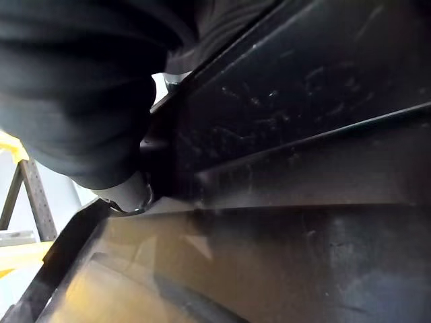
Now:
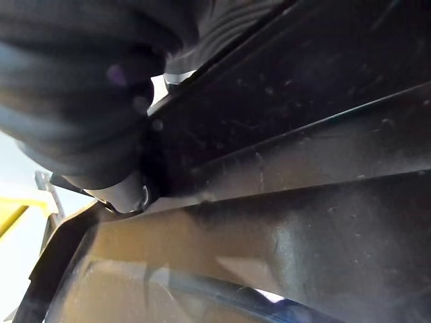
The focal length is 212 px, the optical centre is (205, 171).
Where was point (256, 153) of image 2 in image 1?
moved
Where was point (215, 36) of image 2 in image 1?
on the gripper
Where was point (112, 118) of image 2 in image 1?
on the gripper
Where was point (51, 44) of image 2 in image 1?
on the gripper
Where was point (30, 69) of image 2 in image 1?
on the gripper
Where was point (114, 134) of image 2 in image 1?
on the gripper
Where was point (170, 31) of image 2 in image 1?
on the gripper
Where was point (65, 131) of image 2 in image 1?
on the gripper
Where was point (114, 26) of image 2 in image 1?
on the gripper
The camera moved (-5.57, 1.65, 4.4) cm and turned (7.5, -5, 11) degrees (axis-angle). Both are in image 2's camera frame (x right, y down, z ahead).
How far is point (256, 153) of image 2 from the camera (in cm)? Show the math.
Match in image 1: it moved, so can't triangulate
Depth ≈ 8.8 cm
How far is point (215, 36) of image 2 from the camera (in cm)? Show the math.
Match in image 1: it moves with the camera, so can't triangulate
Depth ≈ 6.7 cm
